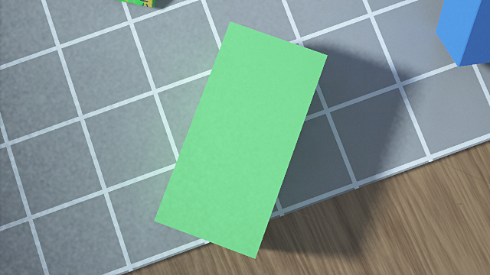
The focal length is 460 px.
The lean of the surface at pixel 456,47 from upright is 0 deg.
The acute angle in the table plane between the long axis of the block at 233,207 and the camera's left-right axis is 70 deg.
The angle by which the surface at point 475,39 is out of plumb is 35 deg.
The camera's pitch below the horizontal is 83 deg.
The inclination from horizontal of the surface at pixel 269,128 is 0 deg.
